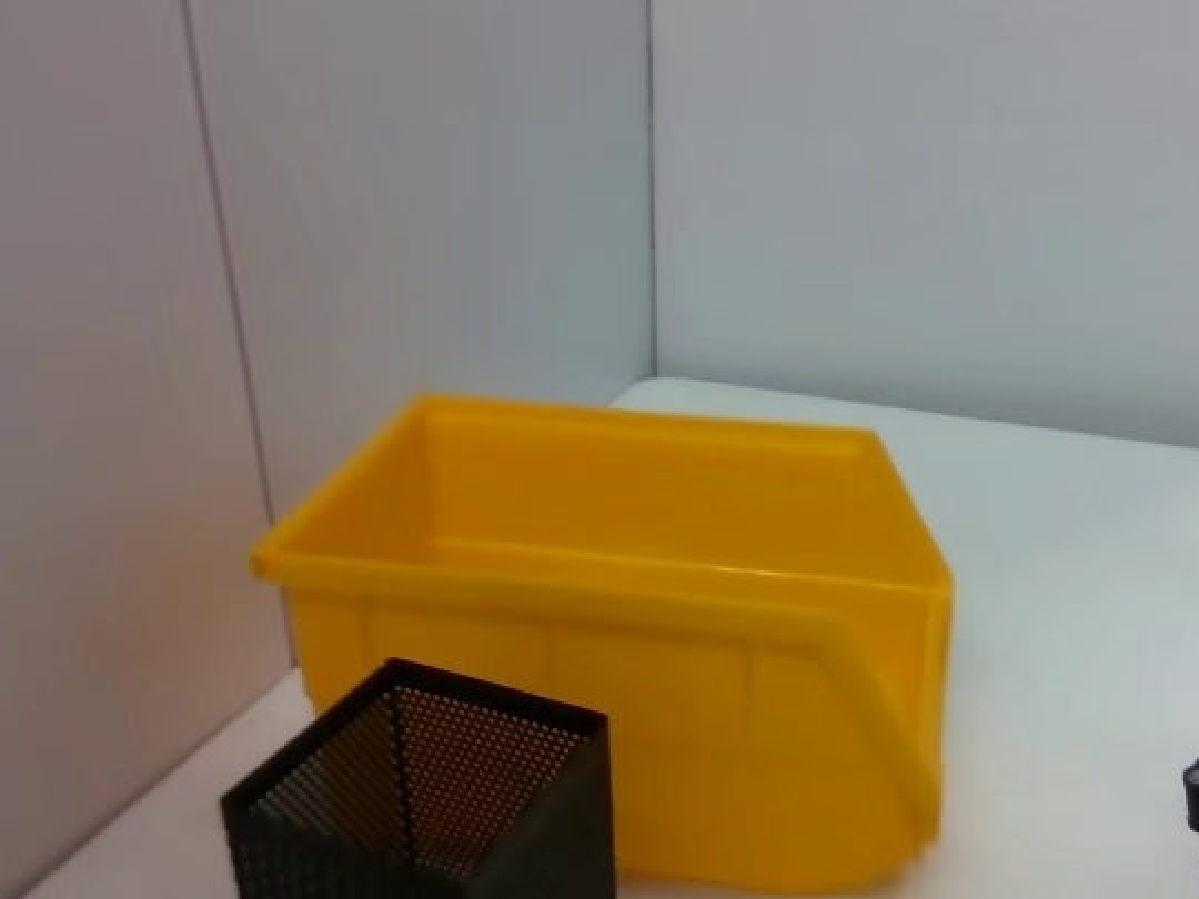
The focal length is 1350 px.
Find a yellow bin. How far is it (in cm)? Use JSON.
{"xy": [767, 642], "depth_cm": 40.1}
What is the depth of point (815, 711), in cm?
41.1
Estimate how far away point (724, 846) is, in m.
0.450
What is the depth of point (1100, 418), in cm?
85.0
